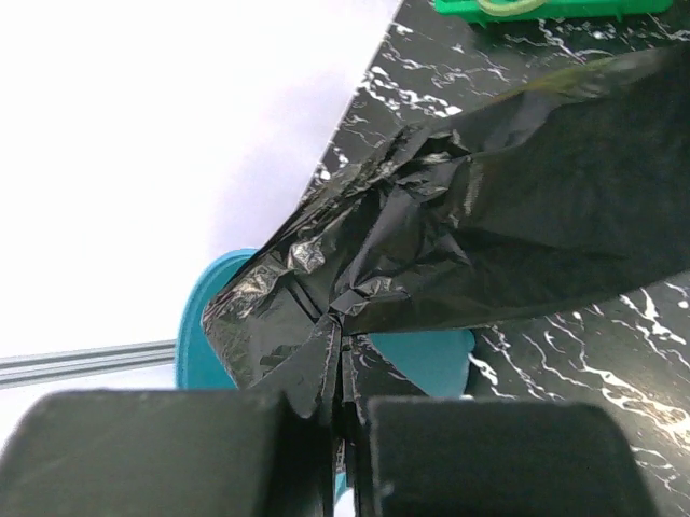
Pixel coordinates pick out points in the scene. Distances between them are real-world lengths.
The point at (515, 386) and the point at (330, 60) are 49.8 centimetres apart.
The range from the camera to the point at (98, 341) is 64.1 centimetres.
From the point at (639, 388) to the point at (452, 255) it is 38.1 centimetres.
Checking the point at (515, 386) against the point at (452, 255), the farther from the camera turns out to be the point at (515, 386).
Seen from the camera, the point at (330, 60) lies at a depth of 59.8 centimetres.
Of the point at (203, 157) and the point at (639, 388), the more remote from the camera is the point at (203, 157).
